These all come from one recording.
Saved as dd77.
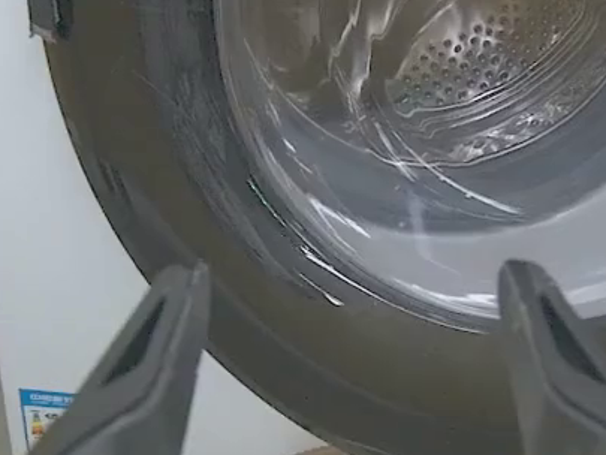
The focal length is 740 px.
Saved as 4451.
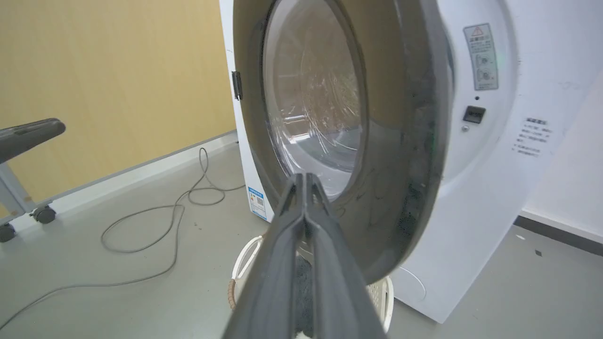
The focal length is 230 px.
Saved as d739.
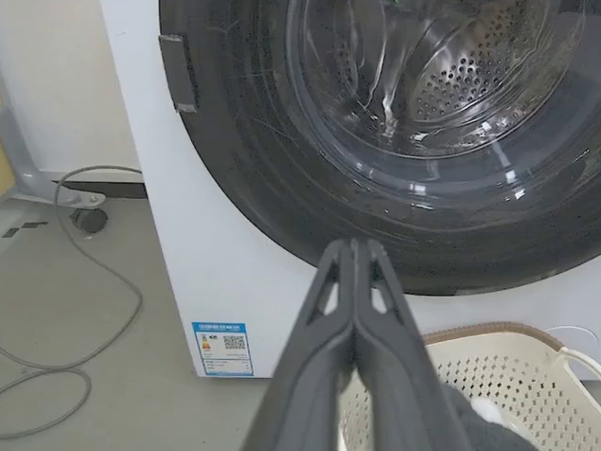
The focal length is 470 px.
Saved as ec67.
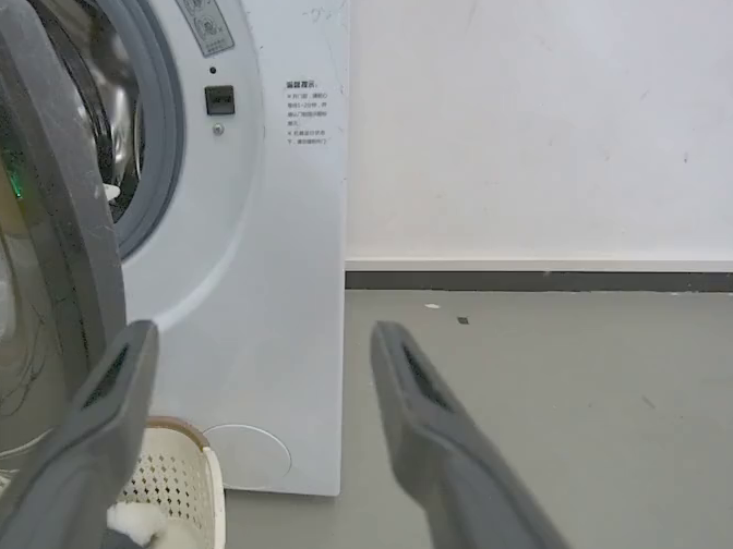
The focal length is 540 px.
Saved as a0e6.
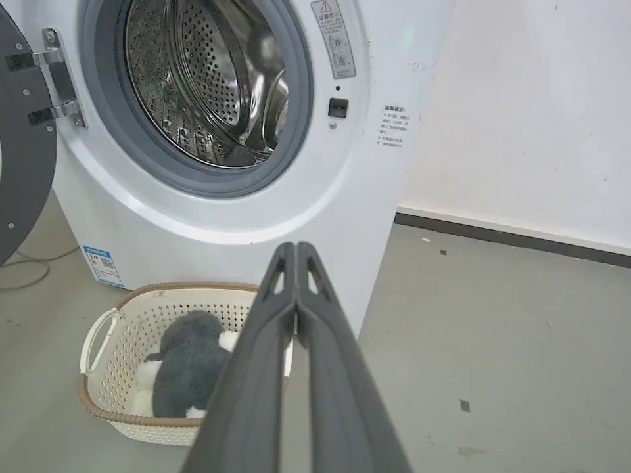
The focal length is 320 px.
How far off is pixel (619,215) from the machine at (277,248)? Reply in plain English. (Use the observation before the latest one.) ~777 mm
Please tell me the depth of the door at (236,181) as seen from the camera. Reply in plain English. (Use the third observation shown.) That's 457 mm.
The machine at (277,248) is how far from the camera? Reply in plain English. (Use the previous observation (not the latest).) Its depth is about 456 mm.
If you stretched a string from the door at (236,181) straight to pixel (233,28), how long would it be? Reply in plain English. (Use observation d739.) roughly 137 mm
